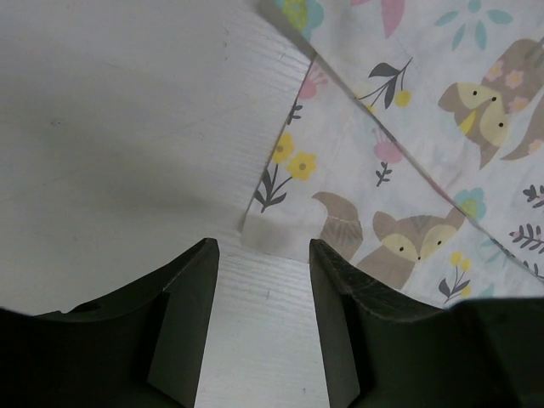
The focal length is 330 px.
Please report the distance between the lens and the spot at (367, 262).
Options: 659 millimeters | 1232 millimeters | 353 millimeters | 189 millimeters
189 millimeters
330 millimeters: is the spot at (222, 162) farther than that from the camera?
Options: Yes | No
No
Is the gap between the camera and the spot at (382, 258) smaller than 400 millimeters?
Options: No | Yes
Yes
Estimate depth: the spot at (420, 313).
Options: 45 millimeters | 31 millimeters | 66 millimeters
66 millimeters
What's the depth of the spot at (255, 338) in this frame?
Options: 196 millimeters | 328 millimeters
196 millimeters
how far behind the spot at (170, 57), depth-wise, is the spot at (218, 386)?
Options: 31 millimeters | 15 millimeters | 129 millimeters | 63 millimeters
63 millimeters
